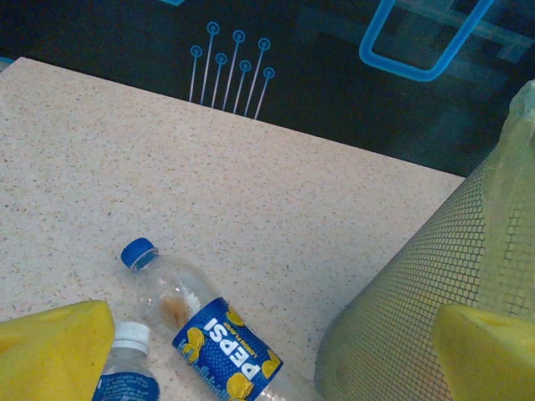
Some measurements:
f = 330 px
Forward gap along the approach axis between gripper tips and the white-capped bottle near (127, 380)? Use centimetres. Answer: Along the tool axis, the white-capped bottle near (127, 380) sits beyond the tool tip by 7.0 cm.
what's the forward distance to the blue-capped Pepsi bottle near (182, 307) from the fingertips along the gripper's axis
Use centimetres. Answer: For the fingertips to be even with the blue-capped Pepsi bottle near (182, 307), the arm must advance 13.0 cm.
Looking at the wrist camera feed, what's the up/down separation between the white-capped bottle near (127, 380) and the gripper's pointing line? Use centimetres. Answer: In gripper coordinates, the vertical delta from the gripper's pointing axis to the white-capped bottle near (127, 380) is 13.7 cm down.
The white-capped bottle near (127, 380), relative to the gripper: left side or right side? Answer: Compared with the jaws, the white-capped bottle near (127, 380) is off to the left.
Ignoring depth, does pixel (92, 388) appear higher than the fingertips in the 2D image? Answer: No.
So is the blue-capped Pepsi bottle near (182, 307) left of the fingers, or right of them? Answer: Relative to the gripper, the blue-capped Pepsi bottle near (182, 307) is on the left.
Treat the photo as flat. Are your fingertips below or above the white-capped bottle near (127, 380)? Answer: In the photo, the fingertips are above the white-capped bottle near (127, 380).
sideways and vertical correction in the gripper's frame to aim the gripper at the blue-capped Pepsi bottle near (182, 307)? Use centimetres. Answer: The alignment correction needed for the blue-capped Pepsi bottle near (182, 307) in the gripper's frame is 7.4 cm left and 12.8 cm down.
